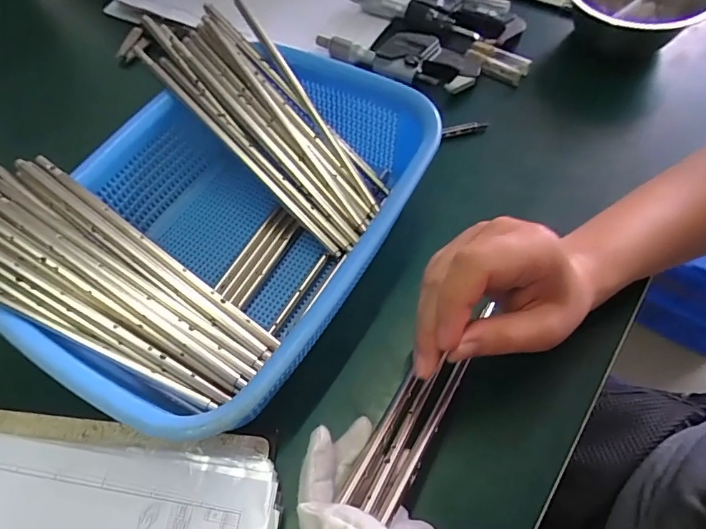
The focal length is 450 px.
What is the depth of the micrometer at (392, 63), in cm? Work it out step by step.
Opposite edges: (319, 35), (478, 76)
True span ≈ 16.1 cm
Apparent span = √((478 − 319)² + (76 − 35)²) = 164 px
Depth = focal length × true span ÷ apparent span = 450 × 16.1 ÷ 164 = 44.2 cm
